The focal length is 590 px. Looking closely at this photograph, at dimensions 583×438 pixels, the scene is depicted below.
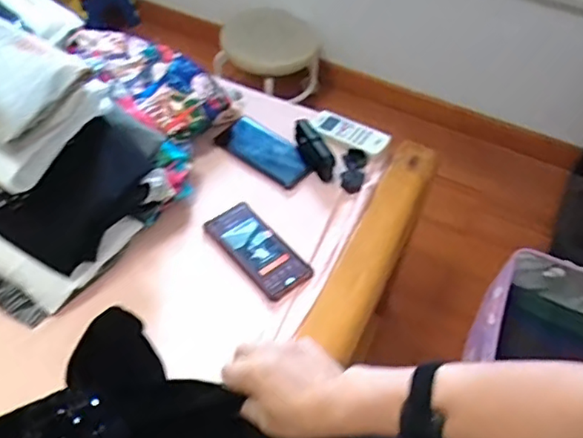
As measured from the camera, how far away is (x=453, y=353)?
140.4 cm

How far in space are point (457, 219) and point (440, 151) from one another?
0.27 meters

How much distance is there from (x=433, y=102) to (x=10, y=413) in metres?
1.45

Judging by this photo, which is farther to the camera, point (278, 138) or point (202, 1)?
point (202, 1)

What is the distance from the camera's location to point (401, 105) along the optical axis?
6.002 feet

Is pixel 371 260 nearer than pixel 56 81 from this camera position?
No

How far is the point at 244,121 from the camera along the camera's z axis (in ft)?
3.32

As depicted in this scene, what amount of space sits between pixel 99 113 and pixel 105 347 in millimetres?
293

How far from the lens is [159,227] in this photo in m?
0.86

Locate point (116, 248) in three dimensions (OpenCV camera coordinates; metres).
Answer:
(-0.236, 0.039, 0.801)

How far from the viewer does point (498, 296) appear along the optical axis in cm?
118.3

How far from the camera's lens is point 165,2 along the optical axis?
1921mm

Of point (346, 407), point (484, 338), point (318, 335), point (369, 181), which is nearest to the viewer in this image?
point (346, 407)

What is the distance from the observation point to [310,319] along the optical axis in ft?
2.56

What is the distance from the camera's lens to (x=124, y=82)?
95.7 centimetres

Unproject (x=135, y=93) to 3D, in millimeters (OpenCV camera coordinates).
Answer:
(-252, -203, 960)

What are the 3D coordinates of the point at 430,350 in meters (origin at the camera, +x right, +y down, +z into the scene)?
(0.324, 0.305, 1.387)

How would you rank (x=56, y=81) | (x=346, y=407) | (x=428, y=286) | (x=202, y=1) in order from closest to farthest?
(x=346, y=407) < (x=56, y=81) < (x=428, y=286) < (x=202, y=1)

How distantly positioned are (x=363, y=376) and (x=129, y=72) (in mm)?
687

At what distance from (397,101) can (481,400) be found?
4.895 feet

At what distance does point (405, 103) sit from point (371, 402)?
1454 mm

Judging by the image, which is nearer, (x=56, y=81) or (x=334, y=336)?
(x=56, y=81)

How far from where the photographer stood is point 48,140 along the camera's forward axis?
69.0cm
